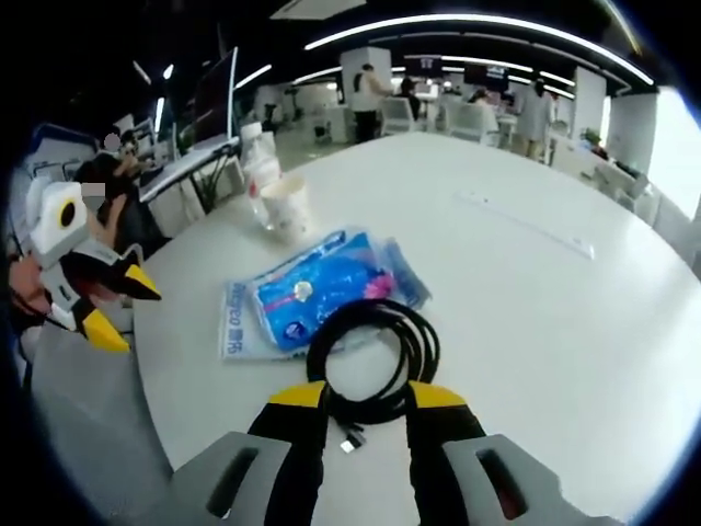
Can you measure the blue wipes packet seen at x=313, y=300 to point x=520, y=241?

30.4 centimeters

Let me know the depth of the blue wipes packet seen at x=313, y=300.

21.9 centimeters

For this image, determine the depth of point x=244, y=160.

28.2 centimeters

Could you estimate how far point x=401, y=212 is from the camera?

36.3 centimeters

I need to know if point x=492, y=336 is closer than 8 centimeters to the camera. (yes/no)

no

